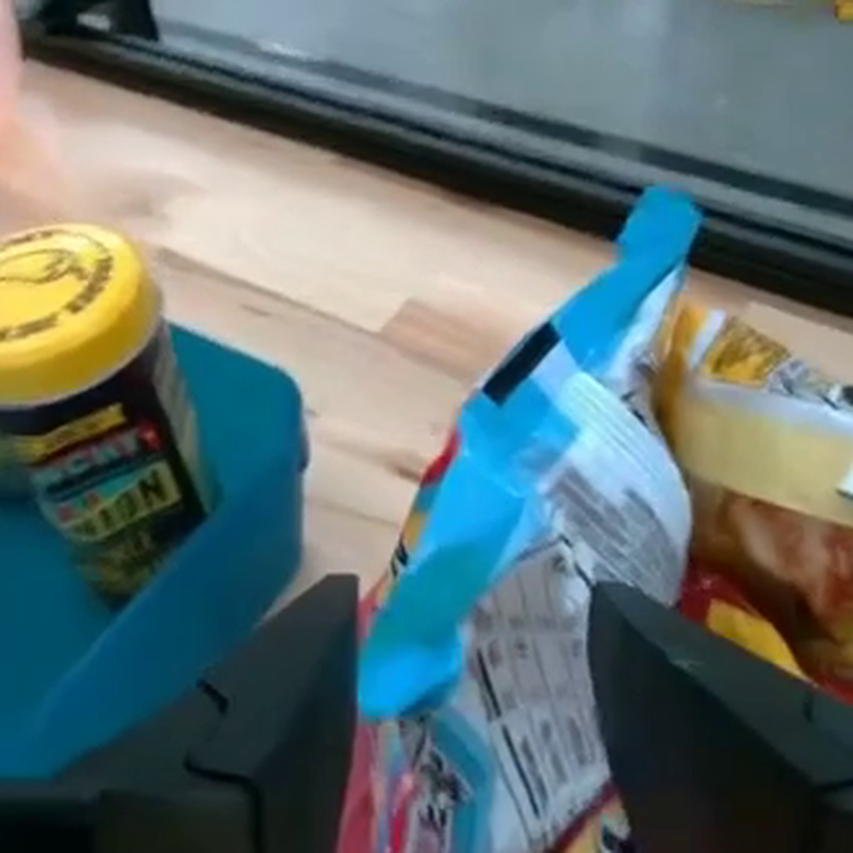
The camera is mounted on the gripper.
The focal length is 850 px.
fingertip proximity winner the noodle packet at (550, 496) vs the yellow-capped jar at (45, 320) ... The noodle packet
